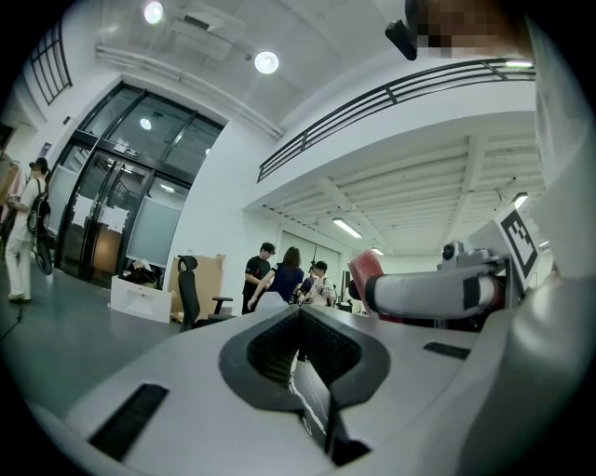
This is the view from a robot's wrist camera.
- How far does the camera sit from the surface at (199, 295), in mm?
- Around 2391 mm
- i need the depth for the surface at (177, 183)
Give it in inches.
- Around 97 in
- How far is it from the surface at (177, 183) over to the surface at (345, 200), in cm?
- Around 360 cm
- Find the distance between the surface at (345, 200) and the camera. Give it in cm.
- Around 240 cm
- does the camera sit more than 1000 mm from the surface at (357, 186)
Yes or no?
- Yes
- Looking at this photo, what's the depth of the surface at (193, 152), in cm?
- Around 266 cm
